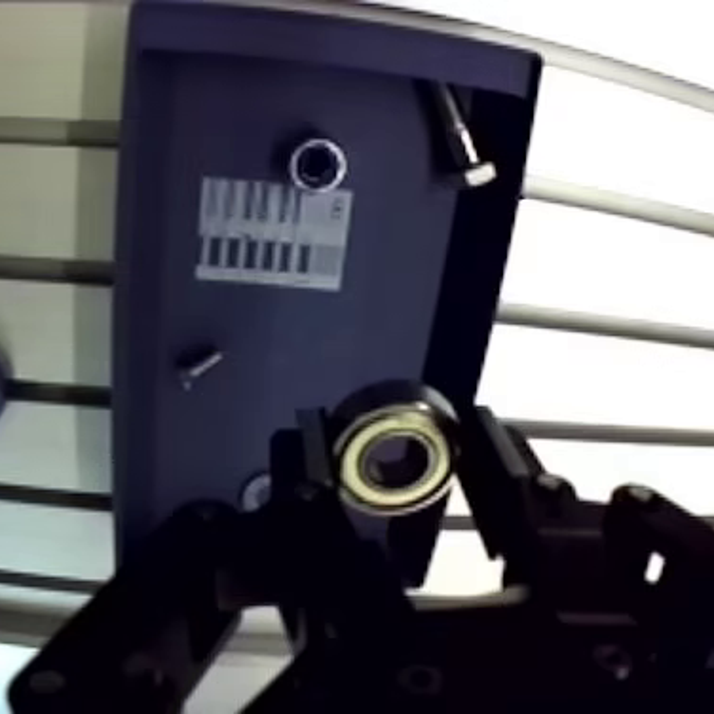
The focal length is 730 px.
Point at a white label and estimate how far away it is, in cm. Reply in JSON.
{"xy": [264, 230], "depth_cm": 24.4}
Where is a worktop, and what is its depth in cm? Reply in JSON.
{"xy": [642, 380], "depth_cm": 28.6}
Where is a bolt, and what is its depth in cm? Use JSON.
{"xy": [458, 139], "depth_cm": 22.2}
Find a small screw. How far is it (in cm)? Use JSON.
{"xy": [204, 365], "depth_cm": 25.8}
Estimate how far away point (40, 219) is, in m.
0.24
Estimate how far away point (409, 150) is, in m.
0.23
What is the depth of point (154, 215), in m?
0.24
